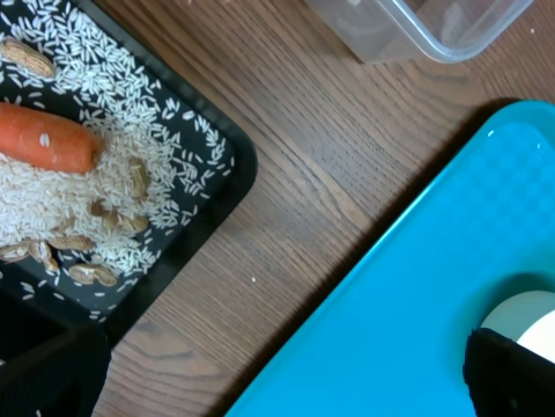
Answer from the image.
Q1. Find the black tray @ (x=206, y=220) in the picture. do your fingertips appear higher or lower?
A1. Lower.

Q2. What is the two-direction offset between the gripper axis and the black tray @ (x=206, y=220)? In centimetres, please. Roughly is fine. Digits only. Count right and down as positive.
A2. (-5, 4)

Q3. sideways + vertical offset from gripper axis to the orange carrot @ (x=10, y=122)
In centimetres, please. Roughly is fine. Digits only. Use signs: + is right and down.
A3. (-15, -3)

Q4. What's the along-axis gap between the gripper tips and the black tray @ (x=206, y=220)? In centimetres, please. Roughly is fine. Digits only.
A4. 15

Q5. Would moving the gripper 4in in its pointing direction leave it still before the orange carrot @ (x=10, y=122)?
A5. Yep.

